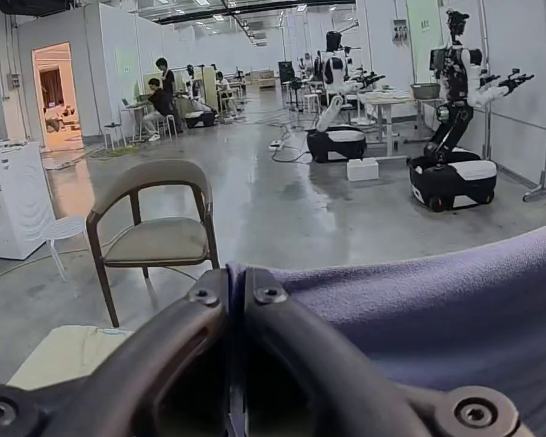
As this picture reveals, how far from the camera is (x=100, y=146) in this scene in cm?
618.1

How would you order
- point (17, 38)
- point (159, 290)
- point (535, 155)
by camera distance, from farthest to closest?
point (17, 38)
point (535, 155)
point (159, 290)

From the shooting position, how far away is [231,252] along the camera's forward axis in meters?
2.42

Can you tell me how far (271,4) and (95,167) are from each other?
4953mm

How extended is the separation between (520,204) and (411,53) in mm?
3864

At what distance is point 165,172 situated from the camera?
1.79 metres

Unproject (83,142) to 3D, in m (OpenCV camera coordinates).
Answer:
(-4.076, -1.475, 6.439)

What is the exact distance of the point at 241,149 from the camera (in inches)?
198.34

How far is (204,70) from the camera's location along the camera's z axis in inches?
252.96

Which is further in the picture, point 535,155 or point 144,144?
point 144,144

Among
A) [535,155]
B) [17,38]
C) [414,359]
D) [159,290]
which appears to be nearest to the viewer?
[414,359]

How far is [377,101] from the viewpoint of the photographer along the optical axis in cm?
341.5

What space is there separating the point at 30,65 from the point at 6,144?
536.0 cm

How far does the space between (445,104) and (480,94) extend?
1.053 ft

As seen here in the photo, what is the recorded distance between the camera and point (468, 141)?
350.7cm

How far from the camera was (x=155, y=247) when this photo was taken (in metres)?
1.55

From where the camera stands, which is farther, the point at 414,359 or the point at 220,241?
the point at 220,241

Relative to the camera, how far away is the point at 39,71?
5876 millimetres

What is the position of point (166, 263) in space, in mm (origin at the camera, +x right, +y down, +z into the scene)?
(-466, 217, 1492)

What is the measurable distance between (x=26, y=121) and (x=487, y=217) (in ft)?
27.47

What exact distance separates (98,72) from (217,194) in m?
4.54

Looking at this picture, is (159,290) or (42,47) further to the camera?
(42,47)

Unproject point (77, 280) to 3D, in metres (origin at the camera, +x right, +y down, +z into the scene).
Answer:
(-1.260, 0.478, 2.023)
